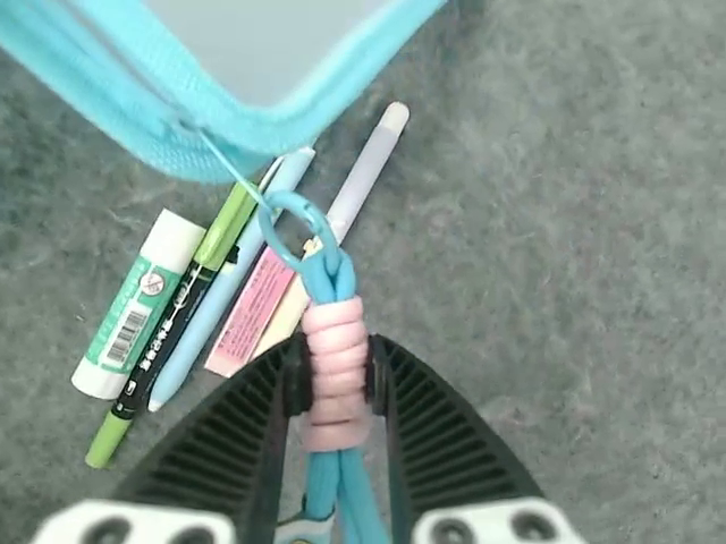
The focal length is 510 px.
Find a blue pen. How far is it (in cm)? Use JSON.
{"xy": [228, 285], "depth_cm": 23.3}
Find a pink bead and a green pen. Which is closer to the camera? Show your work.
Pink bead: pixel (336, 341), depth ≈ 13.1 cm
Green pen: pixel (171, 341), depth ≈ 23.0 cm
Depths: 13.1 < 23.0
Closer to the camera: pink bead
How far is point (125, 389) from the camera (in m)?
0.23
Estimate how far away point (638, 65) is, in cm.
27.3
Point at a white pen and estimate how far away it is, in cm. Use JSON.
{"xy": [364, 170], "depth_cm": 23.7}
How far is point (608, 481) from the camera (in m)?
0.28
